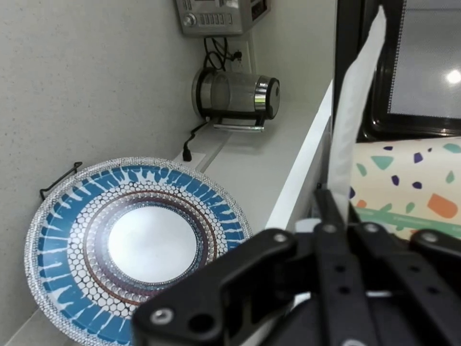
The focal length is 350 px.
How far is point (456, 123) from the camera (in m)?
0.41
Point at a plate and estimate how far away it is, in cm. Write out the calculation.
Pixel: (138, 220)
Edges: (42, 311), (197, 172)
Size in the image = √((197 - 42)² + (311 - 172)²) = 208 px
Physical size ≈ 42.5 cm
Distance = focal length × physical size / size in the image = 350 × 42.5 / 208 = 71.5 cm
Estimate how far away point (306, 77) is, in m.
1.32
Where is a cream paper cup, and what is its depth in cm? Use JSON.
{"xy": [419, 180], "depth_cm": 20.0}
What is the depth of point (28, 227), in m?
0.65
